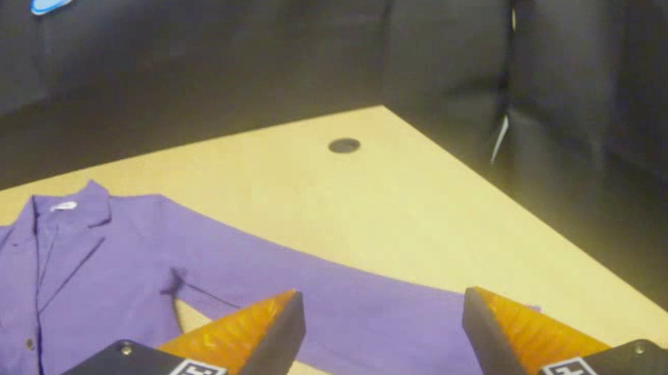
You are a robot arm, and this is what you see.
In this image, the point at (488, 93) is behind the table at (383, 186) by roughly 176mm.
Going straight from the table at (383, 186) to the point at (187, 201) covers 256mm.
Measured from the camera, the point at (508, 47) is 516mm away.
Looking through the camera, the point at (376, 102) is about 653mm away.
The point at (196, 139) sits 578mm from the camera.
